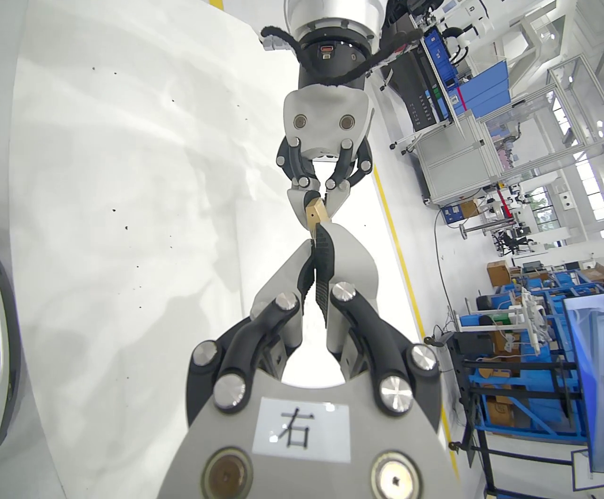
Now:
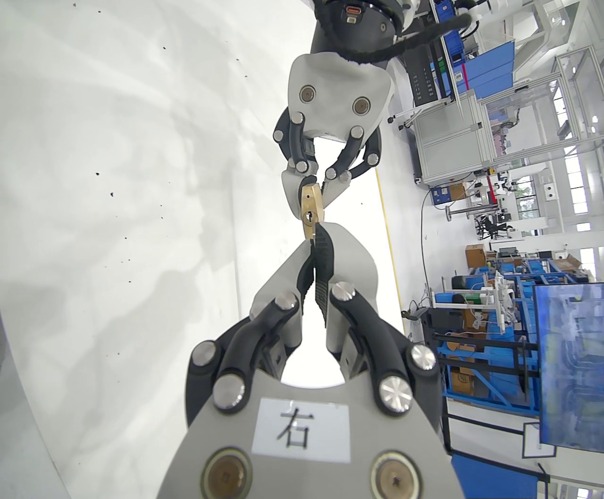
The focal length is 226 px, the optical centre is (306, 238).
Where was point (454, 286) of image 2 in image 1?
[479, 307]
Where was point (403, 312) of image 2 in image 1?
[426, 338]
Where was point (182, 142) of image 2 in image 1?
[192, 176]
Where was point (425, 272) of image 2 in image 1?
[447, 294]
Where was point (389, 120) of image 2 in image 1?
[390, 146]
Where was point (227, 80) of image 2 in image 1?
[232, 120]
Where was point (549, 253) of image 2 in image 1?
[576, 264]
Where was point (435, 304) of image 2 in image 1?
[461, 328]
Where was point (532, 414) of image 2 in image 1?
[579, 440]
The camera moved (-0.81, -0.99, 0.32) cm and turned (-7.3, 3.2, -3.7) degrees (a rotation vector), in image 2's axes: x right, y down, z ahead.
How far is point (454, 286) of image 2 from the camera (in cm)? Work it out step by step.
Same point in image 1: (479, 307)
Lens distortion: small
Corrected for the turn = (479, 307) rotated by (7.3, -3.2, 3.7) degrees = (451, 284)
Shift in x = 451 - 454 = -3 px, too small to triangulate
Estimated depth: about 399.2 cm
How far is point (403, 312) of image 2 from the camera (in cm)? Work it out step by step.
Same point in image 1: (426, 338)
Lens distortion: small
Corrected for the turn = (426, 338) rotated by (7.3, -3.2, 3.7) degrees = (400, 310)
Shift in x = 400 - 403 = -3 px, too small to triangulate
Estimated depth: about 221.2 cm
